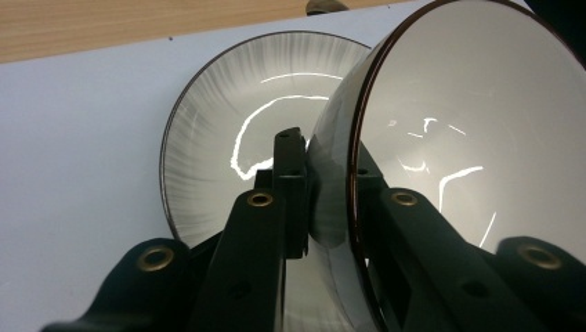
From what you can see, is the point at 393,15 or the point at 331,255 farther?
the point at 393,15

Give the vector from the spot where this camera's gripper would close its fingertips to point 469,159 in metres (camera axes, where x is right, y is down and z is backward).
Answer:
(0.066, 0.002, -0.012)

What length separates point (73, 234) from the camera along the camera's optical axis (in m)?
0.143

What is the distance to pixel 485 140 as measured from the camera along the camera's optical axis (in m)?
0.115

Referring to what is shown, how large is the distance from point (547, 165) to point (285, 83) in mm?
142

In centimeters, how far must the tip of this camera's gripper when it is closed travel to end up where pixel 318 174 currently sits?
2.3

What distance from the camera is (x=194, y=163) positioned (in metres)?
0.155

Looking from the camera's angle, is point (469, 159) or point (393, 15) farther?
point (393, 15)

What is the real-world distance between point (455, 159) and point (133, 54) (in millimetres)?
192

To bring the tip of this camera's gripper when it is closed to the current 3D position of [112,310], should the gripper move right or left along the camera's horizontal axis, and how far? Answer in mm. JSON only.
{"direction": "left", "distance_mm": 33}

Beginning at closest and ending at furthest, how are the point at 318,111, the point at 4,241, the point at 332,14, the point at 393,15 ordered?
the point at 4,241, the point at 318,111, the point at 332,14, the point at 393,15

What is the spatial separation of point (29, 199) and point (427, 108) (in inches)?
7.39

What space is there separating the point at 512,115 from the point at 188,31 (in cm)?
22.0

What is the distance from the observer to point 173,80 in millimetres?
189

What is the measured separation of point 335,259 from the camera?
79 mm

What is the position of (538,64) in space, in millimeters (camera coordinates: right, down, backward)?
(78, -32, -95)

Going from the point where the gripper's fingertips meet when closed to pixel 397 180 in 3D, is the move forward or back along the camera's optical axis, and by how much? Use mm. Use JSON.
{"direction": "forward", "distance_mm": 27}

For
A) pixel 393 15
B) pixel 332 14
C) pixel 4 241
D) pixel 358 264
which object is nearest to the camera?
pixel 358 264

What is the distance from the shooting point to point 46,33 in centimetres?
19.8

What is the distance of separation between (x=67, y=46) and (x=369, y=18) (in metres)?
0.235

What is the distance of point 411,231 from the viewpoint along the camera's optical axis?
0.060m

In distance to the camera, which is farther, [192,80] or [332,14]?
[332,14]

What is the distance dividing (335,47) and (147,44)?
12.2cm

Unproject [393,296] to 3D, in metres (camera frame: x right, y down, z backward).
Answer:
(0.020, 0.027, -0.061)

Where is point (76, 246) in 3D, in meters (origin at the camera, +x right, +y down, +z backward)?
(-0.103, 0.038, -0.142)

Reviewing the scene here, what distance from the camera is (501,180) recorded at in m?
0.112

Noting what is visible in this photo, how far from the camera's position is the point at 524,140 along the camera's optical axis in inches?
4.16
